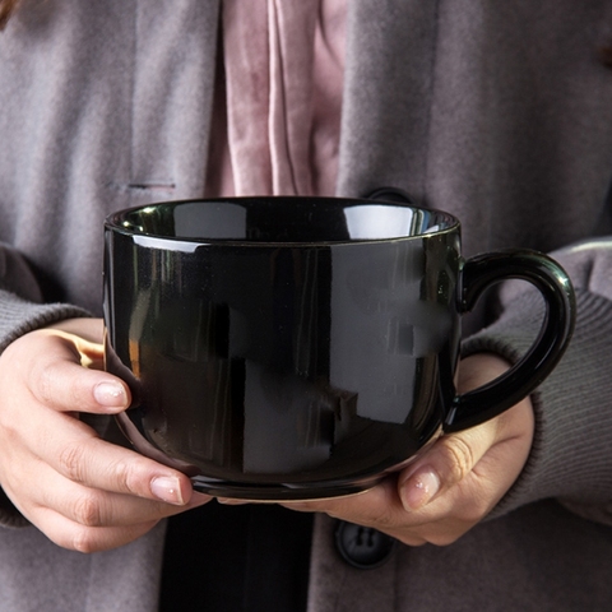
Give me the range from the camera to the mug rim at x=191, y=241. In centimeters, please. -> 39.2
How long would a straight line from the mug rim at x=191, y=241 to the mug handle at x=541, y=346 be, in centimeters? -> 14.5
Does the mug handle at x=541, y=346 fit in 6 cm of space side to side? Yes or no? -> yes
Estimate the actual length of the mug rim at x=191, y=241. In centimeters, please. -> 13.2
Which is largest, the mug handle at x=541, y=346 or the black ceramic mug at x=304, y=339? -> black ceramic mug
